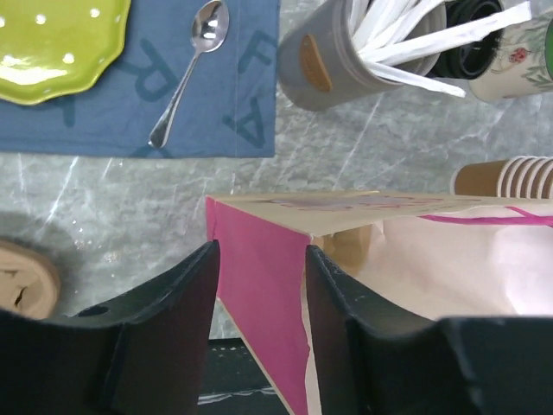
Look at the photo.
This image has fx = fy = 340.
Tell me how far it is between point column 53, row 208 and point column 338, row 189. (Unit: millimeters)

Between point column 53, row 208 and point column 338, row 189, the distance is 339 millimetres.

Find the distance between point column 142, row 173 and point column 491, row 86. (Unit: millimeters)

As the crow flies, point column 142, row 173 to point column 491, row 86 is 515 millimetres.

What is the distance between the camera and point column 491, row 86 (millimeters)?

The range from the camera to point column 491, row 86 is 508 millimetres.

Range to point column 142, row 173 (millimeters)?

The distance from the camera to point column 142, row 173 is 370 millimetres.

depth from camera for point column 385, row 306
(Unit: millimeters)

From the lens, point column 385, row 306 is about 81 millimetres away.

